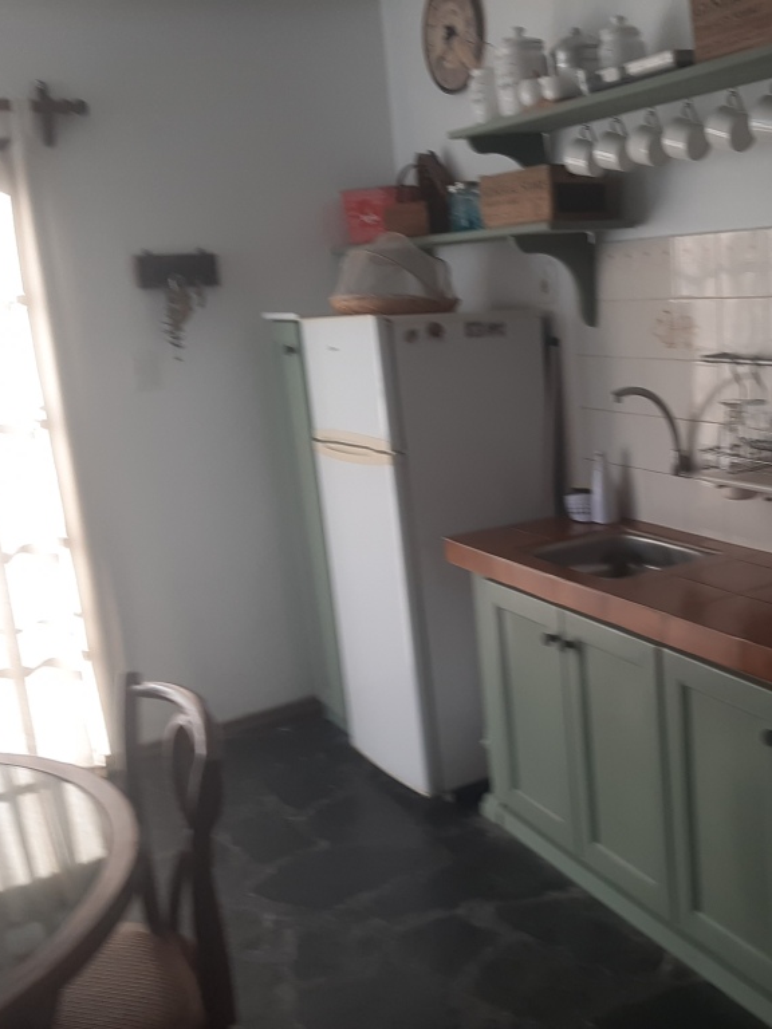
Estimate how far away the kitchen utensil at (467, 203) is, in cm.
296.0
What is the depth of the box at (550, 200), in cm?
275.4
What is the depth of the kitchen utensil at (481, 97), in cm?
277.5
